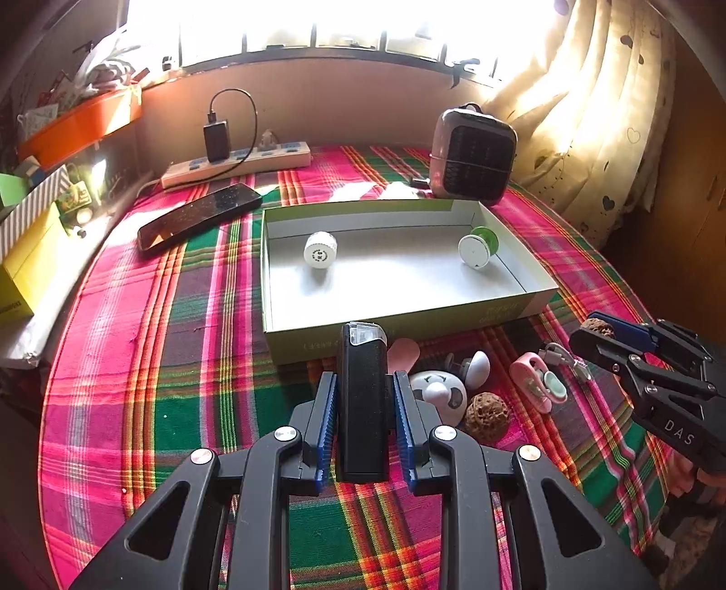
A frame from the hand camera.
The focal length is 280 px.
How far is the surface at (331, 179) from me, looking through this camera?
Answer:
372 millimeters
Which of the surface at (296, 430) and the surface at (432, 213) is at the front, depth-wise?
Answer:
the surface at (296, 430)
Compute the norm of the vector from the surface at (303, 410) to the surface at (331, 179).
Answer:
360 millimeters
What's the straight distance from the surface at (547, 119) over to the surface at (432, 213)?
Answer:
558 millimeters
